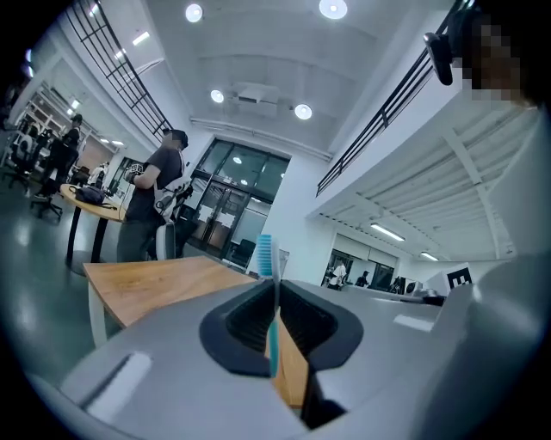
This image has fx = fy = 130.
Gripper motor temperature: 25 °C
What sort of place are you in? I'm indoors in a large, high-ceilinged workspace that looks like an office or lab.
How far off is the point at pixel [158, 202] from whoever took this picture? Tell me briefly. 0.79m, roughly.
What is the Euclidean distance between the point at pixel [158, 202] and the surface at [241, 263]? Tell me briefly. Straight line: 3.68m.
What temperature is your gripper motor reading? My gripper motor is reading 25 °C.
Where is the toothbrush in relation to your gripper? The toothbrush is between the two dark fingers of my gripper.
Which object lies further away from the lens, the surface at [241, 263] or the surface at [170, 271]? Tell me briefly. The surface at [241, 263] is further away.
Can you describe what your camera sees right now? My gripper is holding a toothbrush upright in a large white indoor space with wooden-topped tables, a person in a dark cap and T-shirt standing nearby, and railings along the upper level.
